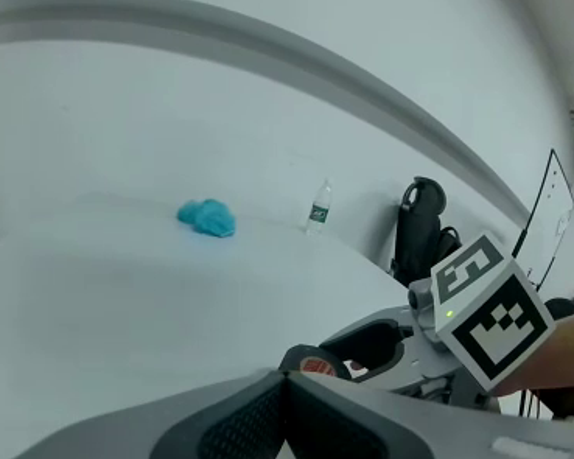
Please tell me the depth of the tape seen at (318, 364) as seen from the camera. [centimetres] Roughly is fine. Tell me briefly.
20 cm from the camera.

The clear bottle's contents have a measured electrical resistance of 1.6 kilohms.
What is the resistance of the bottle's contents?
1.6 kilohms

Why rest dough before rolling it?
Resting relaxes the gluten, so the dough rolls out more easily without springing back.

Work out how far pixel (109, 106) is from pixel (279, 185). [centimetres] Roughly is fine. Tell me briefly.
roughly 77 cm

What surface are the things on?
They are on a plain white surface next to a white wall.

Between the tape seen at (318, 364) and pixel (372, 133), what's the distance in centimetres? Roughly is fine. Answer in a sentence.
It comes to 120 cm.

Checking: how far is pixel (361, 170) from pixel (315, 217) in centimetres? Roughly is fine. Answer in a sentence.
My estimate is 49 cm.

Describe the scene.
A crumpled blue item and a clear bottle with a green label sit on a white surface against a white wall. On the right are a dark bag-like object and a hand-held gripper device with a white cube bearing black-and-white markers. Dark gripper fingers show at the bottom edge.

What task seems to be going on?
Handling objects with hand-held grippers

